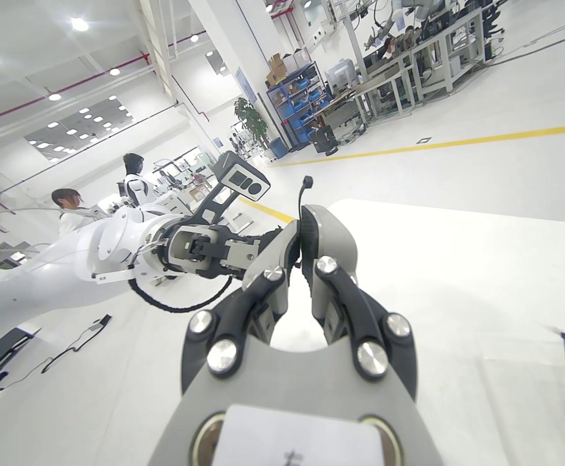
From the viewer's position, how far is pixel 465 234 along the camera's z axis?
357 millimetres

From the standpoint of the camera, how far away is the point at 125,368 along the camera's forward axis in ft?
5.519

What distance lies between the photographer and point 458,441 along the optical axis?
188mm

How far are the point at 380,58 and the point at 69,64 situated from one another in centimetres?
679.9

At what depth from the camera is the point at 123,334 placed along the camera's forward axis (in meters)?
2.142

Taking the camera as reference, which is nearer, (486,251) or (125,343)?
(486,251)

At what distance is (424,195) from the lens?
154.4 cm

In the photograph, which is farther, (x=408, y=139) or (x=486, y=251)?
(x=408, y=139)

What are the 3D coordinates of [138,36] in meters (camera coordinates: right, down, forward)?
(-4.146, -4.677, 5.066)

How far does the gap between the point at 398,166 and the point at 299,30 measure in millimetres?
5967

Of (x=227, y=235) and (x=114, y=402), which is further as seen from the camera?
(x=114, y=402)

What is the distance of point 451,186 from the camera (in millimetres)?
1474

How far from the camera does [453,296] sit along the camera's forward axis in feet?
0.950

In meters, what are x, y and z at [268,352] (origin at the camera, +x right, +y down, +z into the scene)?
(-0.010, 0.042, 0.061)

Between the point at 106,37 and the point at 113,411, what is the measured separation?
714.4cm

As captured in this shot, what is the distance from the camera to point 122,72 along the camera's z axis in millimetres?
5392

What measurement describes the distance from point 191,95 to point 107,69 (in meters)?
2.031
